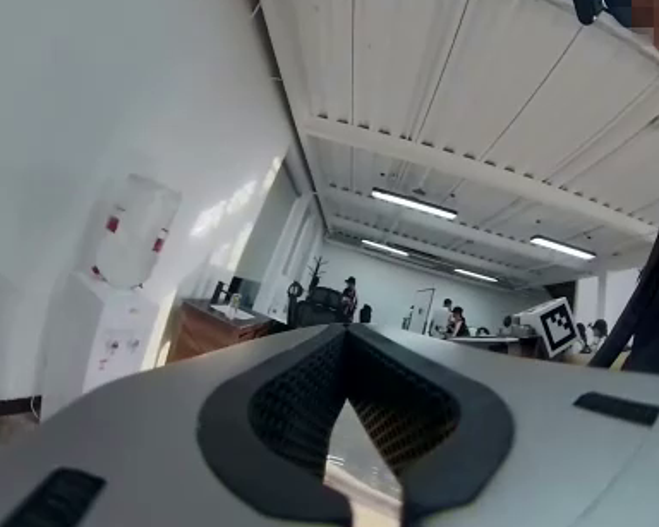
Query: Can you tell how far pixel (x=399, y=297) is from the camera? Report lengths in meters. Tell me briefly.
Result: The depth is 4.80 m.
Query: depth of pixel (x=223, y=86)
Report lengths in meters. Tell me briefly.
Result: Roughly 1.46 m.
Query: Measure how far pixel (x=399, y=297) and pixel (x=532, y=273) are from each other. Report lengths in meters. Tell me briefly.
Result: About 2.91 m apart.
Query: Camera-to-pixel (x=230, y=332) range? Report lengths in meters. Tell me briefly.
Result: Around 1.76 m.
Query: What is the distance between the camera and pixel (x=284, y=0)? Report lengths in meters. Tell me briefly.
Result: Around 1.26 m.
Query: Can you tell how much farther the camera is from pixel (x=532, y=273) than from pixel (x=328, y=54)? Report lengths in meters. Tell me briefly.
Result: Around 2.87 m deeper.
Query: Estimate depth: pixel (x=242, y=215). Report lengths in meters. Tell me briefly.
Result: The camera is 2.48 m from pixel (x=242, y=215).
